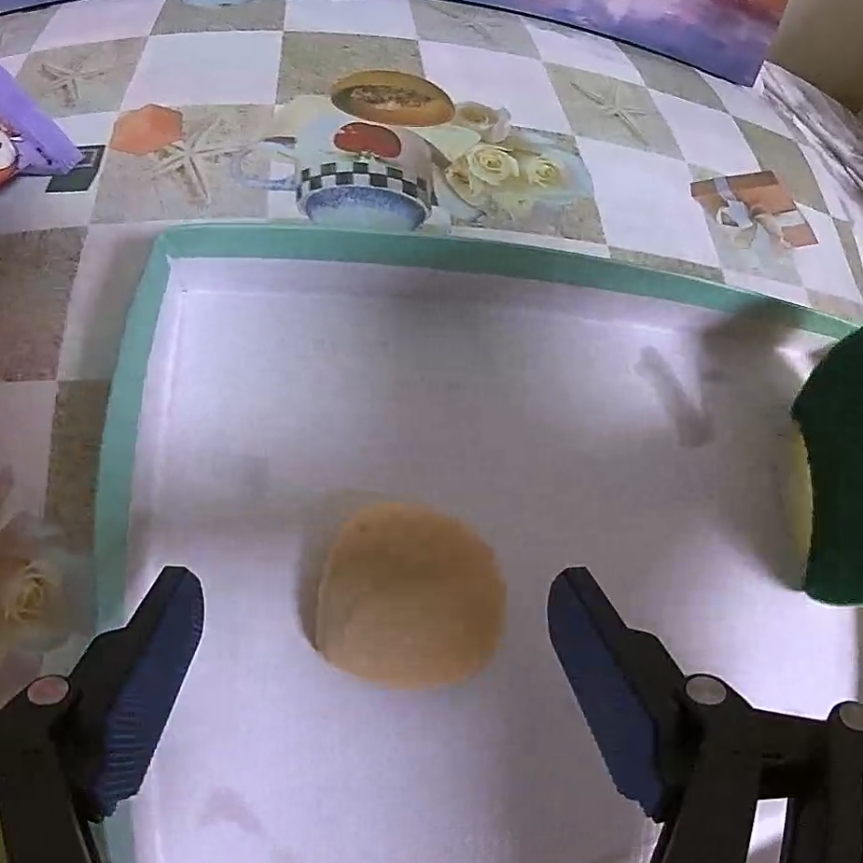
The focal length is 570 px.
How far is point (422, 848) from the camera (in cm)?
13.1
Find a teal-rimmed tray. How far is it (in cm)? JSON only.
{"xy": [132, 382], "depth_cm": 13.6}
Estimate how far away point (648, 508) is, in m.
0.173
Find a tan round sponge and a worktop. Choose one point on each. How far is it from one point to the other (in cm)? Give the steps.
Tan round sponge: at (409, 595), depth ≈ 13.9 cm
Worktop: at (467, 57), depth ≈ 23.6 cm
Gap in the image plane ≈ 22.7 cm
Depth gap = 23.6 - 13.9 = 9.7 cm
Distance = sqrt(gap in the image plane^2 + depth gap^2) = sqrt(22.7^2 + 9.7^2) = 24.7 cm
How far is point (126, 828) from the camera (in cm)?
10.6
